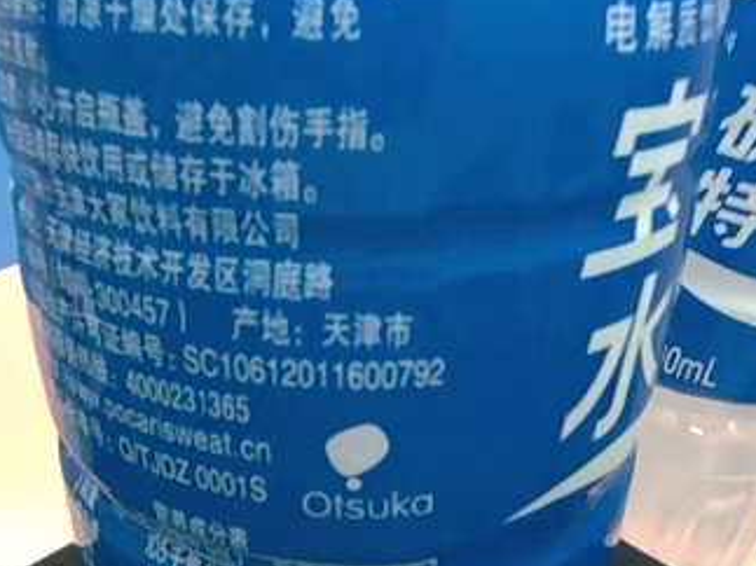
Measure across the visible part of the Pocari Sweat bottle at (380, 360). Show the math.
Real size ≈ 5.1 cm
Endpoints: (43, 360), (656, 360)
Size in pixels = 656 - 43 = 613 px
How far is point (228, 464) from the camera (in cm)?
6.7
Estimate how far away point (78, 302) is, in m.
0.068
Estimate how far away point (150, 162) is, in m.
0.058
